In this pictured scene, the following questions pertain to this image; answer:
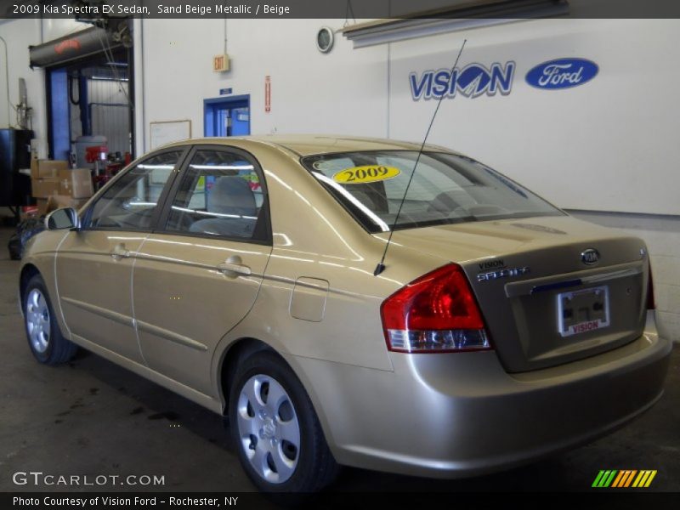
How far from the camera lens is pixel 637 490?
2.78 meters

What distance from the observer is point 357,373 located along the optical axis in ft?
7.13

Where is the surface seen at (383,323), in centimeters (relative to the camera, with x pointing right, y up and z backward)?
(13, -21, -212)

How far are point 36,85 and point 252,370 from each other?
13.2 meters

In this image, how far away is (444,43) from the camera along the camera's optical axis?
605 cm

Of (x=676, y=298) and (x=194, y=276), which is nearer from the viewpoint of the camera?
(x=194, y=276)

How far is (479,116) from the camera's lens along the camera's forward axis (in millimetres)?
5898

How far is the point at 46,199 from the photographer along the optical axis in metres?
10.9

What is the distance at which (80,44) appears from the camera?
442 inches

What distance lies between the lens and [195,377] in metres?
2.92

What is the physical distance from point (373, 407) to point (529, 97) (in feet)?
13.4

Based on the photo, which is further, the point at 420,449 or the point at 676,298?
the point at 676,298

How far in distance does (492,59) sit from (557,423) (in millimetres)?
4212

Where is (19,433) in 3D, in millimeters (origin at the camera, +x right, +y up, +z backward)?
(-1549, -866, -3330)

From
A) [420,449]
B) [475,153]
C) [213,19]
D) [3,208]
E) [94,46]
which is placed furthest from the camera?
[3,208]

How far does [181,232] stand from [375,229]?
1.08 meters

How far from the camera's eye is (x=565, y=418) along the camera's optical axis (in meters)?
2.20

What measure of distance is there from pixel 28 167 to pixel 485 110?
10822 mm

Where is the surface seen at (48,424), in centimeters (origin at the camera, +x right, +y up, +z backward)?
(-146, -85, -345)

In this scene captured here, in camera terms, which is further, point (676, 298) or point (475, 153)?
point (475, 153)

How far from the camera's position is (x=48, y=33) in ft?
43.7

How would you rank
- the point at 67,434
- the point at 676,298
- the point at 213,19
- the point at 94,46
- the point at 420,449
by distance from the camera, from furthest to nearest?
the point at 94,46
the point at 213,19
the point at 676,298
the point at 67,434
the point at 420,449

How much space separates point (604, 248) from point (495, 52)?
12.1 feet
